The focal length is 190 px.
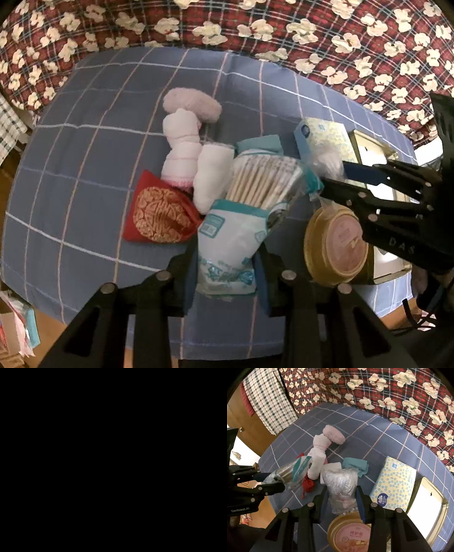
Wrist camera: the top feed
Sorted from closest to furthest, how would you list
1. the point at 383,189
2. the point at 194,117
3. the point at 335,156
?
the point at 335,156
the point at 194,117
the point at 383,189

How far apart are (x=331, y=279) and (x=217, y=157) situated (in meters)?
0.20

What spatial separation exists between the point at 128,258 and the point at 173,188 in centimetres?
10.5

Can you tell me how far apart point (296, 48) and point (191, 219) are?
42.6cm

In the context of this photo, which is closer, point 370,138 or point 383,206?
point 383,206

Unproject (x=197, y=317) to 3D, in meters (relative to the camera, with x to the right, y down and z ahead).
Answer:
(-0.035, 0.162, 0.182)

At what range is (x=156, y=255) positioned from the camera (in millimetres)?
201

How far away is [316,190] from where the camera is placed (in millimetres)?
115

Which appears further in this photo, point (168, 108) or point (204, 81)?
point (204, 81)

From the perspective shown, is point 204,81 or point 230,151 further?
point 204,81

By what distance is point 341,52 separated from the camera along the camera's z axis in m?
0.30

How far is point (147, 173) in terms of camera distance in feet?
0.67

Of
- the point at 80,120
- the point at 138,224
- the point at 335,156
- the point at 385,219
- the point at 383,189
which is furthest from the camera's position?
the point at 383,189

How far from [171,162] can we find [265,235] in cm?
14.5

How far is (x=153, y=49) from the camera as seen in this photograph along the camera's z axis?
1.114ft

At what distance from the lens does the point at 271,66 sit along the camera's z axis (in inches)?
15.04

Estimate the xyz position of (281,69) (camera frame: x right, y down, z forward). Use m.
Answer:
(0.135, -0.287, 0.387)

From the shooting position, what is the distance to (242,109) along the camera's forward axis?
308 millimetres

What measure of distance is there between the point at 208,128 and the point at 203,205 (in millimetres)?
131

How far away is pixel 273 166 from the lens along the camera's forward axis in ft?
0.37

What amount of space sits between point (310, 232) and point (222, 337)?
176mm

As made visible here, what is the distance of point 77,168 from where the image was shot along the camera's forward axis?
21.2 cm

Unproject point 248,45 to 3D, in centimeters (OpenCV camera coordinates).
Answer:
(5.0, -31.9, 34.1)
